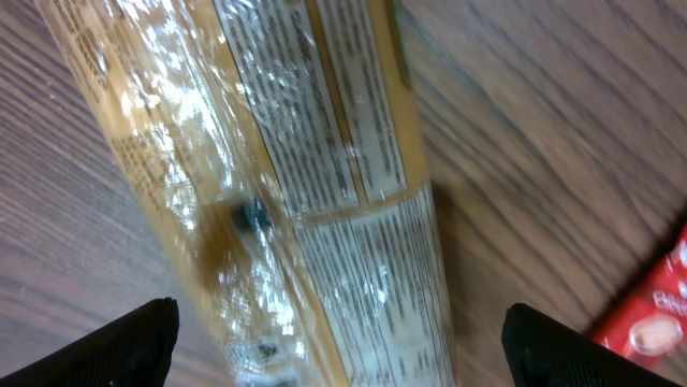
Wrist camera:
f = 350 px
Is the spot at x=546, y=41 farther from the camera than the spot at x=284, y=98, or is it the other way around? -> The spot at x=546, y=41
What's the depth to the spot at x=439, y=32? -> Around 10.3 centimeters
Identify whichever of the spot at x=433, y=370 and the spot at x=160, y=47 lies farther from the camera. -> The spot at x=433, y=370
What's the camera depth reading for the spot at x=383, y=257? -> Around 9.6 centimeters
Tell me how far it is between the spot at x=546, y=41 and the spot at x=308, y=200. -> Around 8.5 centimeters
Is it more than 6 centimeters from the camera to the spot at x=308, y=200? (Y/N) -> Y
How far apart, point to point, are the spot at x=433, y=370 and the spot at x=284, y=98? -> Around 10.0 centimeters
